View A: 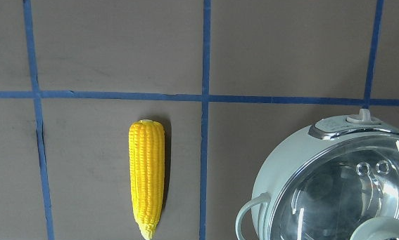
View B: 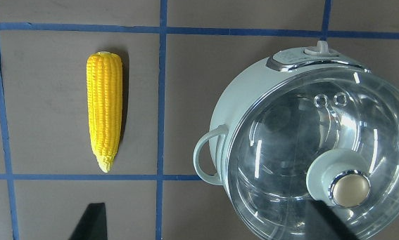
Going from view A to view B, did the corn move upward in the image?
Yes.
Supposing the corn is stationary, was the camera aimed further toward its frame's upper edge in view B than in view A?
No.
